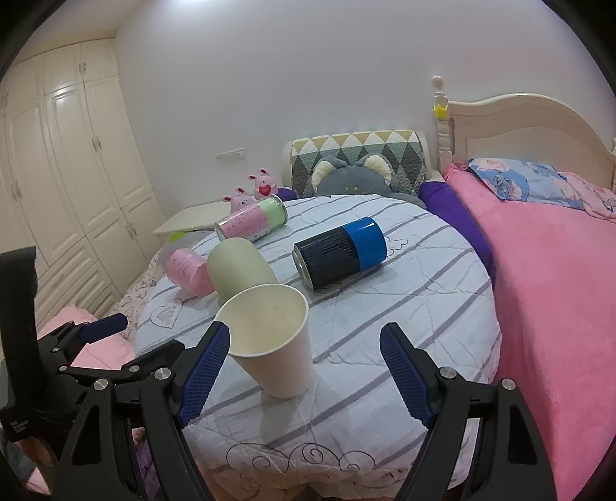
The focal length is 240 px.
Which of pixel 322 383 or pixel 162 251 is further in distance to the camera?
pixel 162 251

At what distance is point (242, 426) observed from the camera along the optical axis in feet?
0.559

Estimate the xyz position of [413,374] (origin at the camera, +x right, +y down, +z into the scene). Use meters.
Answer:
(0.041, 0.041, 0.076)

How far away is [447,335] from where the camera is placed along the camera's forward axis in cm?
20.0

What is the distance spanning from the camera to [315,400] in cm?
18.3

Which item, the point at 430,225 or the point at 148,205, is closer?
the point at 430,225

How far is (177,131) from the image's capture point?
1.356 meters

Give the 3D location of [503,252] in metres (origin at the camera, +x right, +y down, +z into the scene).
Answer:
(0.552, -0.033, 0.486)

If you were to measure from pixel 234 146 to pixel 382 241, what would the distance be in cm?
139.5

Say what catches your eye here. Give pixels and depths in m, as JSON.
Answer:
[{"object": "paper cup", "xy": [269, 338], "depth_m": 0.199}, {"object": "striped quilted table", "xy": [404, 308], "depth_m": 0.244}]

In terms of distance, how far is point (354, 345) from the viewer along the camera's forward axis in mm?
221

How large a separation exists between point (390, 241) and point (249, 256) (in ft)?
0.716

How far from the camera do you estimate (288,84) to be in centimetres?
102.0

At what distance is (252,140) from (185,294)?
124.4cm

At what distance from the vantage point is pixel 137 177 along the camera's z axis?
5.199ft

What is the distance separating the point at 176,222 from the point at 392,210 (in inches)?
61.65

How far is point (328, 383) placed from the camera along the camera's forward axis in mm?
194

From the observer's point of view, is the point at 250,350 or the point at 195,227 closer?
the point at 250,350
